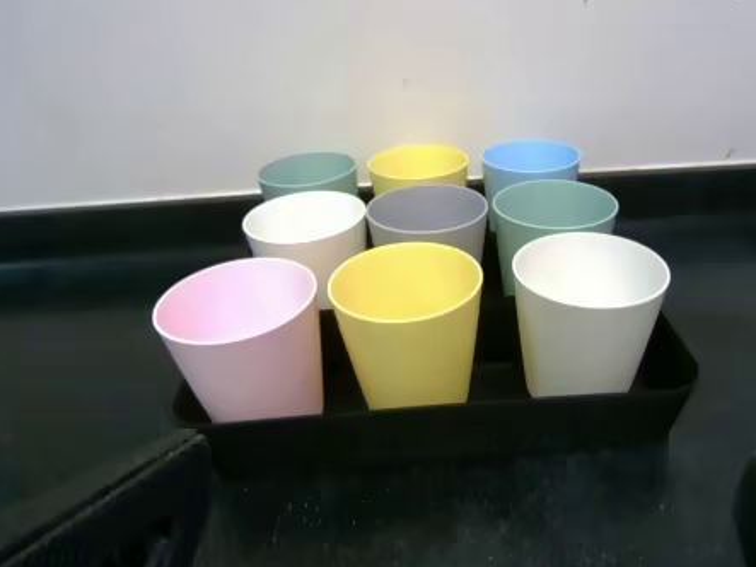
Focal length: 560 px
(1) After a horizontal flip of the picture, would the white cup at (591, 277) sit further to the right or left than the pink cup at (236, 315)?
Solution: left
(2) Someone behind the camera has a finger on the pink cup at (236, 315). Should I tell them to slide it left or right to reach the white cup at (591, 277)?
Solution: right
